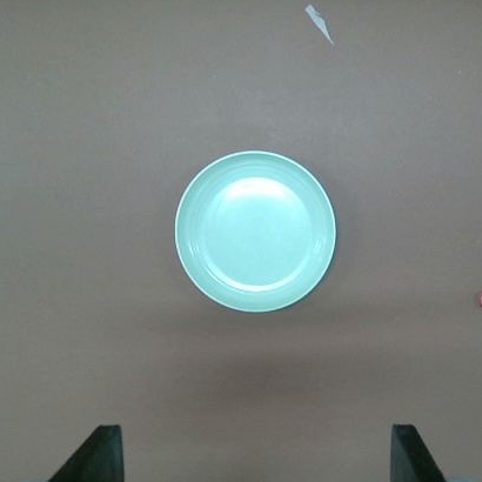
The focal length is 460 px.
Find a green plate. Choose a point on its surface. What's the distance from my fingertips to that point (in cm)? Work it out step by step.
Where the fingertips would meet: at (258, 434), depth ≈ 16.4 cm
Green plate: at (255, 221), depth ≈ 57.9 cm
Forward = object depth − fingertip depth = 57.9 − 16.4 = 41.5 cm
Right of the fingertips ≈ -2.9 cm
Down from the fingertips ≈ -11.4 cm
Straight-line distance = √(forward² + right² + down²) = √(41.5² + (-2.9)² + (-11.4)²) = 43.1 cm
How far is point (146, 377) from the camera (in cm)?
61.0
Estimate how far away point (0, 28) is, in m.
0.553
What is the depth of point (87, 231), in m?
0.585
